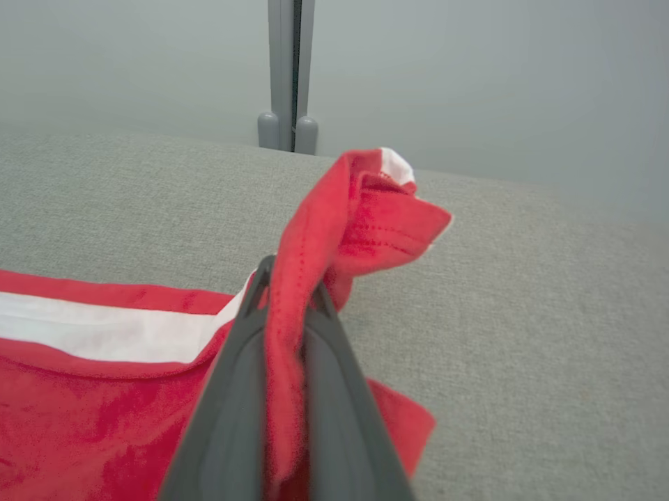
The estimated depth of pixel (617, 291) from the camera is 26.7 cm.
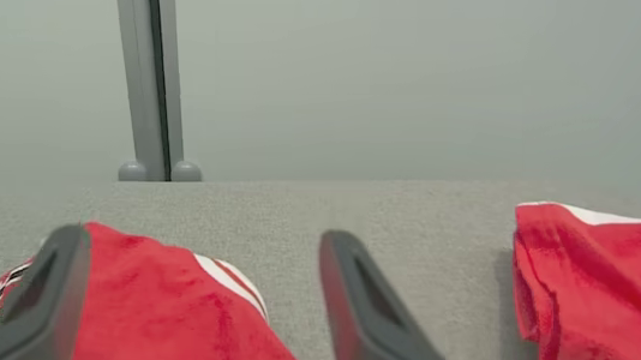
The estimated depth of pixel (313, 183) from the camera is 47.1 cm.
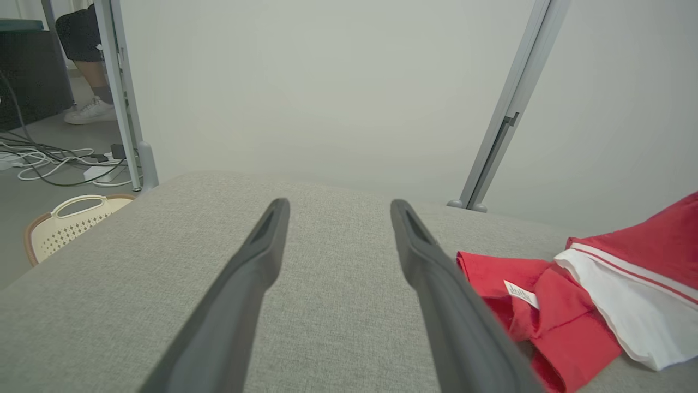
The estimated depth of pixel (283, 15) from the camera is 61.1 cm.
